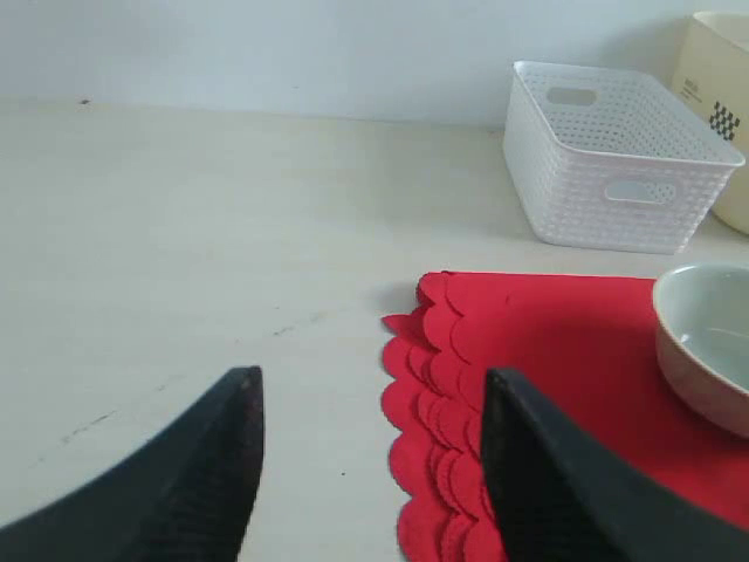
**Question:** Do you need to move left to be aligned with the red cloth @ (578, 334)? Reply YES or NO.
**Answer:** NO.

**Question:** Where is the bowl @ (700, 301) left-right relative to the gripper fingers, and how far? Round it.
**Answer:** Right by 21 cm.

**Question:** How far does the hand need to go straight ahead to be even with the red cloth @ (578, 334)? Round it.
**Answer:** 24 cm.

